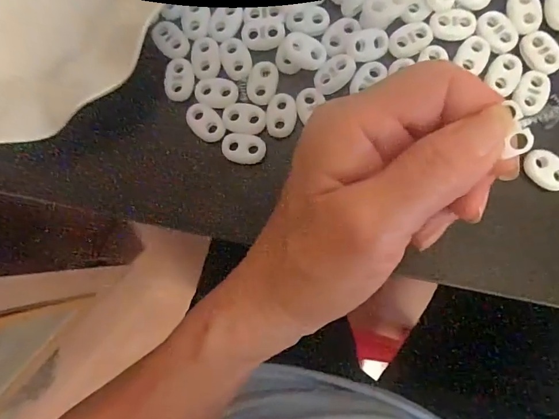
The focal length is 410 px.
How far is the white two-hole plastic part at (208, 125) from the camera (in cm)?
21.2
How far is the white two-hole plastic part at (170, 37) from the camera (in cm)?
21.8
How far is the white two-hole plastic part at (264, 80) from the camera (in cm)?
21.1
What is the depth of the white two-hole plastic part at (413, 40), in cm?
20.7
